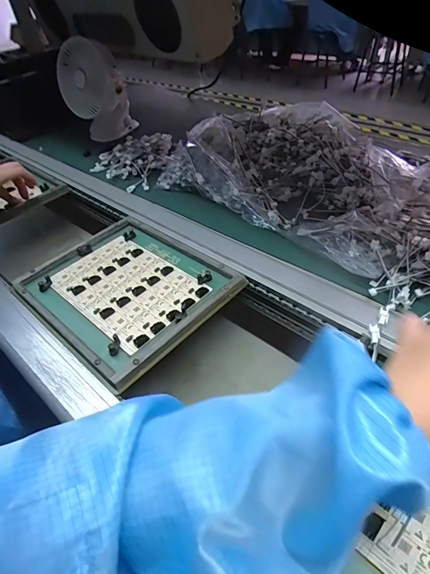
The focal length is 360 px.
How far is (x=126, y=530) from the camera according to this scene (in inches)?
8.02

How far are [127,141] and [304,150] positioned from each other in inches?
15.16

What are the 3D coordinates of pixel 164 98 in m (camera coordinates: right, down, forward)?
(-0.128, -0.476, 0.914)

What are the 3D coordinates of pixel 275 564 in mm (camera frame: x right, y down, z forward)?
(37, 170, 222)

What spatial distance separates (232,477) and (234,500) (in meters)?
0.011

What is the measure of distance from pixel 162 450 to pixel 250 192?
1.412 feet

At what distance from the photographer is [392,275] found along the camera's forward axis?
0.411 m

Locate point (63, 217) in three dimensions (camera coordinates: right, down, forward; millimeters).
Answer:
(-316, -145, 753)

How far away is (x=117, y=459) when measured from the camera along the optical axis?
0.213 metres

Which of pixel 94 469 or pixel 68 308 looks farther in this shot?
pixel 68 308

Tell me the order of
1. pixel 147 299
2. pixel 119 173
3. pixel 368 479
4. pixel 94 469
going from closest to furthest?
1. pixel 368 479
2. pixel 94 469
3. pixel 147 299
4. pixel 119 173

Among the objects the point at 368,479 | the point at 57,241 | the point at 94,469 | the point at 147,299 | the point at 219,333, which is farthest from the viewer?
the point at 57,241

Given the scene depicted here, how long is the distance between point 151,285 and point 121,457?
274mm

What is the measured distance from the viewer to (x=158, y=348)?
38.9 centimetres

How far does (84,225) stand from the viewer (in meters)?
0.804

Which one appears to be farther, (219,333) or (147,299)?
(219,333)

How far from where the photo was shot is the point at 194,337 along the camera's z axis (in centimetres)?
49.8

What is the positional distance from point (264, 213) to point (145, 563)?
43.5 cm

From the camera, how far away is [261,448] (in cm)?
20.5

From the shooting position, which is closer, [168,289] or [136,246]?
[168,289]

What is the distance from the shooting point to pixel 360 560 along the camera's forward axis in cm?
24.6

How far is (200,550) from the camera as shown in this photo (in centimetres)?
19.1
